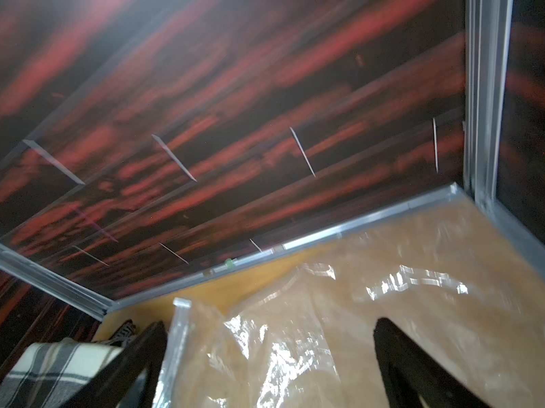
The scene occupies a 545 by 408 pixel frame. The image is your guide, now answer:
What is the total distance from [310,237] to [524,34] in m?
0.45

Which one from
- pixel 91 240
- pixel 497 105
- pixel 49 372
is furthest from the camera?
pixel 91 240

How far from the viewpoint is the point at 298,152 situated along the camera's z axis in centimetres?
43.7

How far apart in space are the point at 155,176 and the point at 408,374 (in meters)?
0.49

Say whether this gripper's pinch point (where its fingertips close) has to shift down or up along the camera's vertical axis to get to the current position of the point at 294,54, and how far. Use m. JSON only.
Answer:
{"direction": "up", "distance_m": 0.250}

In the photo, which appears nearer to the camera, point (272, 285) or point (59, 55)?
point (59, 55)

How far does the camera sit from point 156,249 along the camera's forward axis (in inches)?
24.49

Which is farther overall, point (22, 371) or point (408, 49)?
point (22, 371)

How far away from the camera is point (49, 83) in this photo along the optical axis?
34.3 centimetres

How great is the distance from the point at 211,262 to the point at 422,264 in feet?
1.69

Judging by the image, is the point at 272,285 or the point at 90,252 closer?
the point at 272,285

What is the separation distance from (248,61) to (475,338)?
47.6 centimetres

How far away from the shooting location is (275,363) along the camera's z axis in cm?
41.8

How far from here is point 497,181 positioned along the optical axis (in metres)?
0.43

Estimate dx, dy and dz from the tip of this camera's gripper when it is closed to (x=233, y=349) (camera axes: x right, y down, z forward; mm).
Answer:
(-78, 230, 377)

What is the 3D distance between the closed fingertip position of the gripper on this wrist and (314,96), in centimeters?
35.1

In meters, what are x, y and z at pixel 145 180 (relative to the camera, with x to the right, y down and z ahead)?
(-0.269, -0.047, 0.468)

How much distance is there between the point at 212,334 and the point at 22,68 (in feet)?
1.86

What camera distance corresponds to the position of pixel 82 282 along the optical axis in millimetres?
723

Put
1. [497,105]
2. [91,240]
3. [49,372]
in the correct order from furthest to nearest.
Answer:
[91,240]
[49,372]
[497,105]

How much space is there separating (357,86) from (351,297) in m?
0.34

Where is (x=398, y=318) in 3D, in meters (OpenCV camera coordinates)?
(0.200, 0.171, 0.380)

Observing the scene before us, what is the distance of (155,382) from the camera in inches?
3.41

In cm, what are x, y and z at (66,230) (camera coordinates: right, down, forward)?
(-53.3, 6.3, 56.4)

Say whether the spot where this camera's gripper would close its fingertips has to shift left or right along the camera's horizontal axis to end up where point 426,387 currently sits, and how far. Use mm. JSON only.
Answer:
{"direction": "right", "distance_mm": 49}

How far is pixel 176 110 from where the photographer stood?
375mm

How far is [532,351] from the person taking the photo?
0.965 feet
